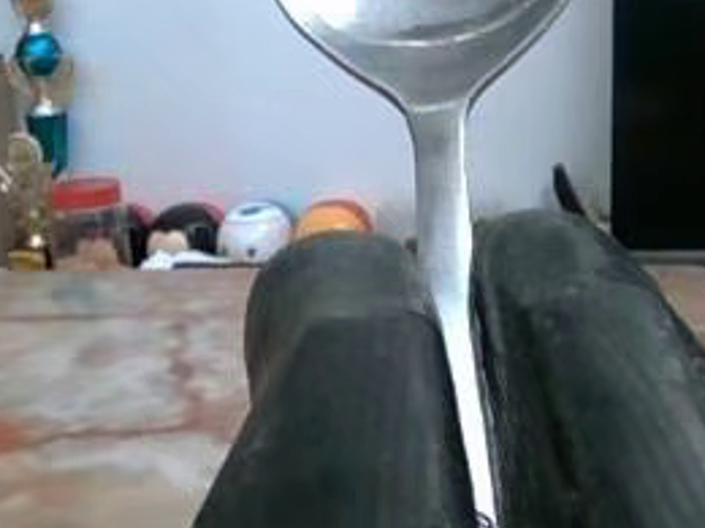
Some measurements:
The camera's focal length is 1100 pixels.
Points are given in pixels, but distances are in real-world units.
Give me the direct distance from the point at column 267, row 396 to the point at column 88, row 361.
66.5 cm

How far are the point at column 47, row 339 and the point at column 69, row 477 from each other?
25.5 cm

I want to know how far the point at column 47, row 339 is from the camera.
77.4 cm

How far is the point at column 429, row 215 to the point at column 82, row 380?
60.6 cm

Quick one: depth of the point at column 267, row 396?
7.5 cm

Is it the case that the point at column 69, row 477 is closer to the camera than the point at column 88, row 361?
Yes

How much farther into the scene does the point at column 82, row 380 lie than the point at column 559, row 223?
58.1 cm

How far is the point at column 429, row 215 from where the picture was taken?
10.5 cm

